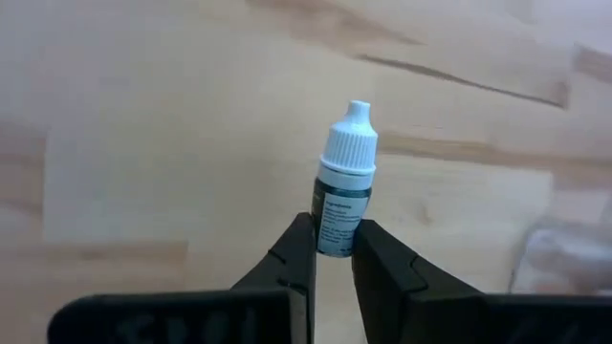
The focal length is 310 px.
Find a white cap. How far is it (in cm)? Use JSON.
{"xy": [349, 154], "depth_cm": 8.7}
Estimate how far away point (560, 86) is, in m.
0.202
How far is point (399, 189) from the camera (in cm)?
16.3
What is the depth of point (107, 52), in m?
0.108
